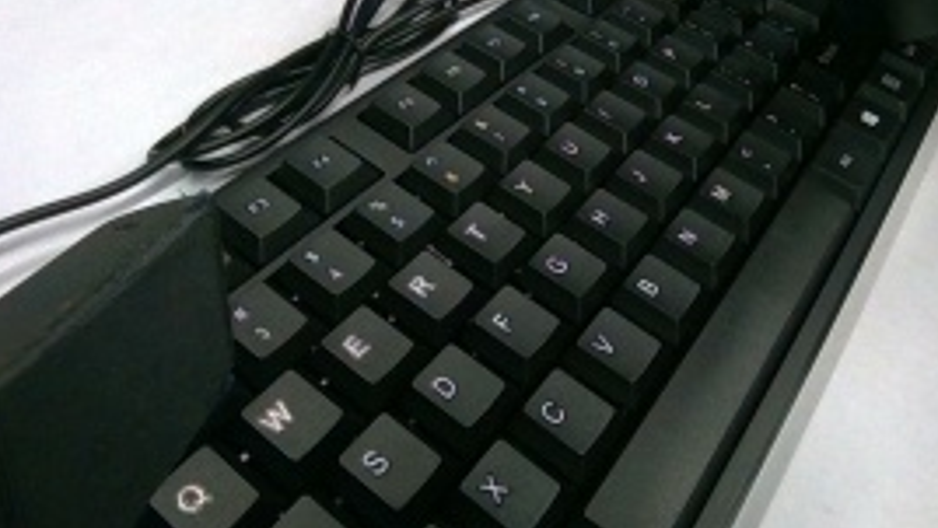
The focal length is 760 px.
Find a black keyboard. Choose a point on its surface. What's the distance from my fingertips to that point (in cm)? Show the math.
Where the fingertips would meet: pixel (593, 221), depth ~ 11.4 cm
Black keyboard: pixel (547, 250), depth ~ 17.1 cm
Forward = object depth - fingertip depth = 17.1 - 11.4 = 5.7 cm
Right of the fingertips ~ -0.5 cm
Down from the fingertips ~ 1.0 cm
Distance = sqrt(forward**2 + right**2 + down**2) = sqrt(5.7**2 + (-0.5)**2 + 1.0**2) = 5.8 cm
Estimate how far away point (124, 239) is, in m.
0.075
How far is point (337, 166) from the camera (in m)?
0.178
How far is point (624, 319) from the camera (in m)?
0.161
